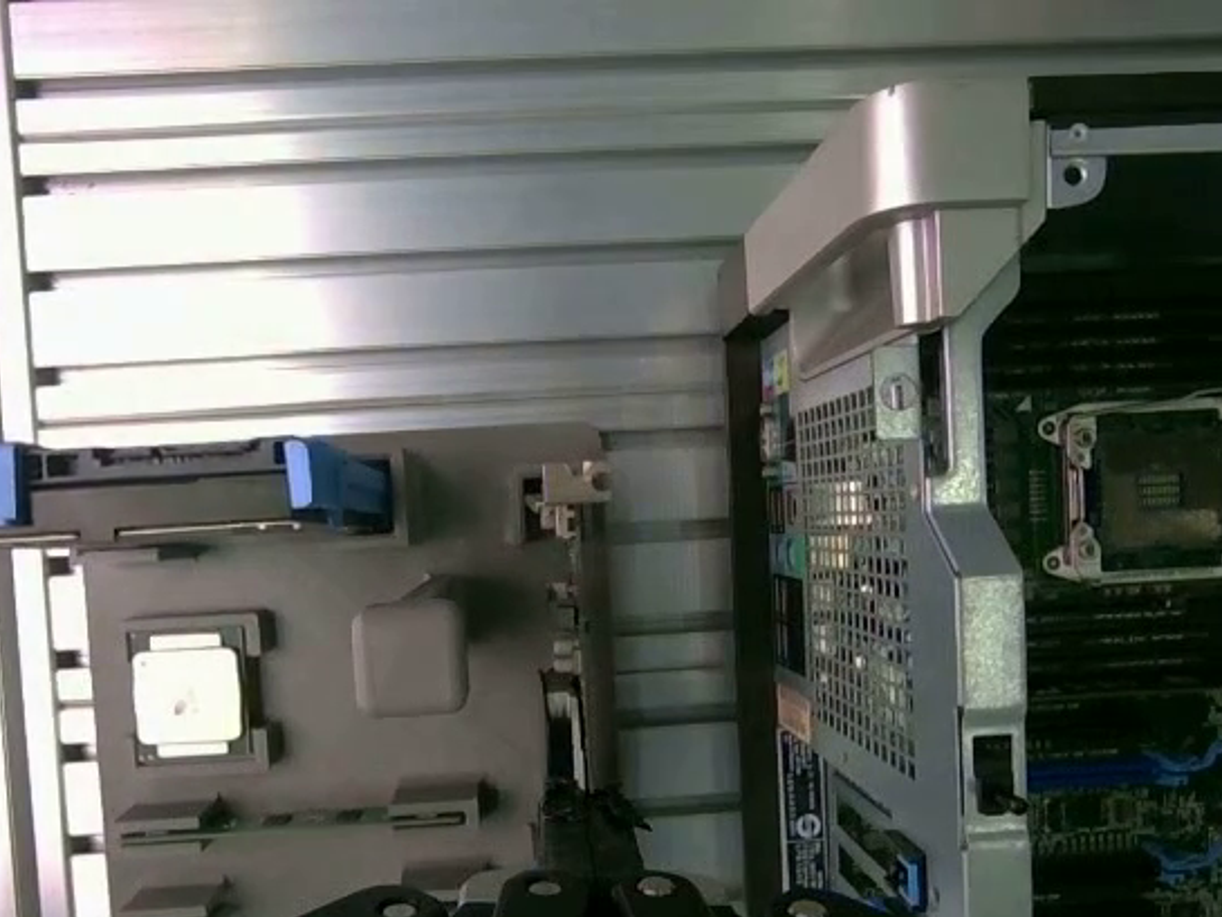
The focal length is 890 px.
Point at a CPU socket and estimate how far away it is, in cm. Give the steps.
Location: (1160, 471)
Endpoints: (1149, 402), (1155, 579)
Span in pixels = sqrt((1155 - 1149)^2 + (579 - 402)^2) = 177 px
Physical span: about 7.4 cm
Distance from the camera = focal length * physical span / span in pixels = 890 * 7.4 / 177 = 37.2 cm
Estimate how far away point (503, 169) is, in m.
0.373
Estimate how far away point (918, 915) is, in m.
0.242
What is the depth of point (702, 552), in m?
0.381
